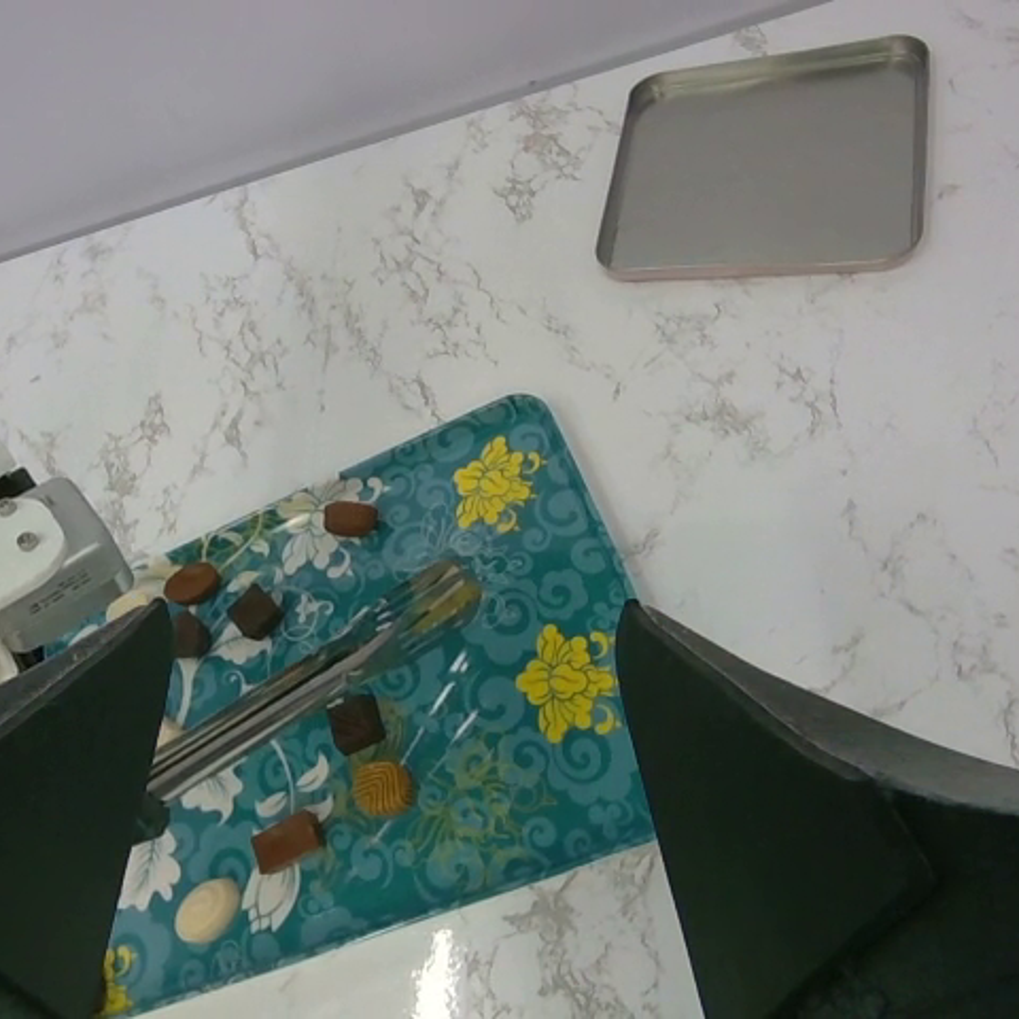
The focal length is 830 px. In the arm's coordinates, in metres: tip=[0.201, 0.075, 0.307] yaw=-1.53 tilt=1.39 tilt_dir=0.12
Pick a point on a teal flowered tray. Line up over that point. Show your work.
Teal flowered tray: at (504, 722)
Going straight down, the gripper lands at: (637, 836)
Error right in the picture: about -0.060 m
Error up in the picture: about 0.059 m
Picture right, in the arm's axes = (cos(yaw), sin(yaw)) = (cos(-1.53), sin(-1.53)) = (0.041, -0.999)
Picture up, in the arm's axes = (-sin(yaw), cos(yaw)) = (0.999, 0.041)
Move = error right * picture right + error up * picture up = -0.060 * (0.041, -0.999) + 0.059 * (0.999, 0.041) = (0.056, 0.062) m
Goal = tip + move = (0.201, 0.075) + (0.056, 0.062) = (0.257, 0.137) m
Distance to move = sqrt(0.056^2 + 0.062^2) = 0.084 m
Lined up before moving (within 0.02 m)? 0.084 >= 0.02, so no
